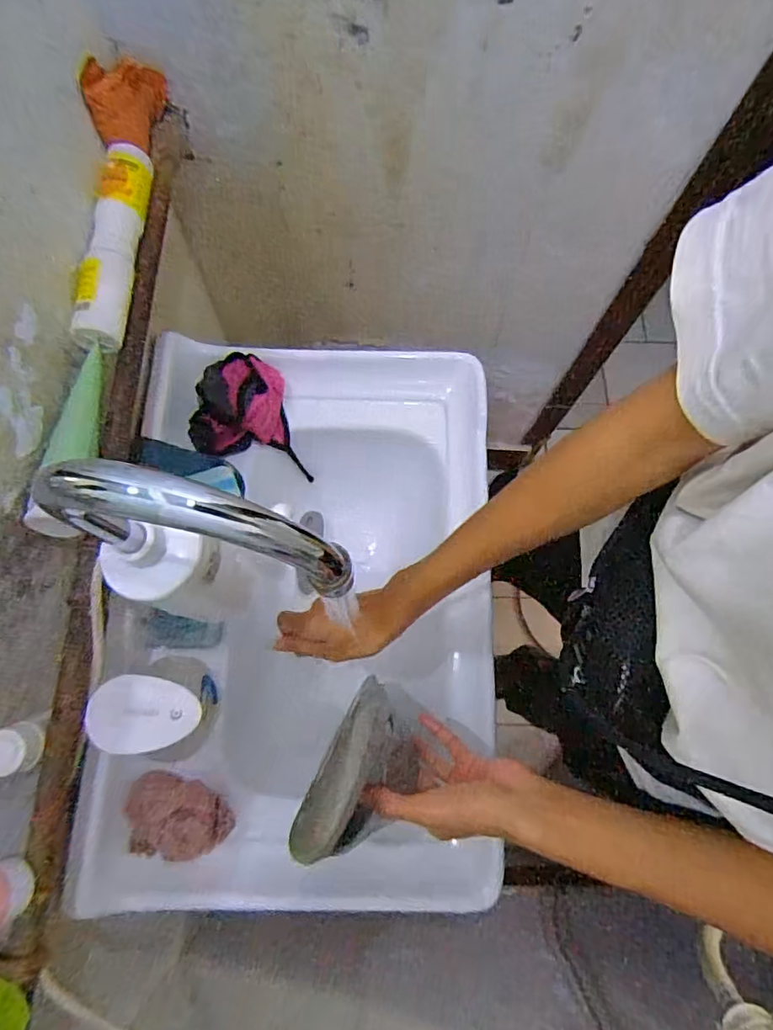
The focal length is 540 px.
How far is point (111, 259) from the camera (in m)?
0.472
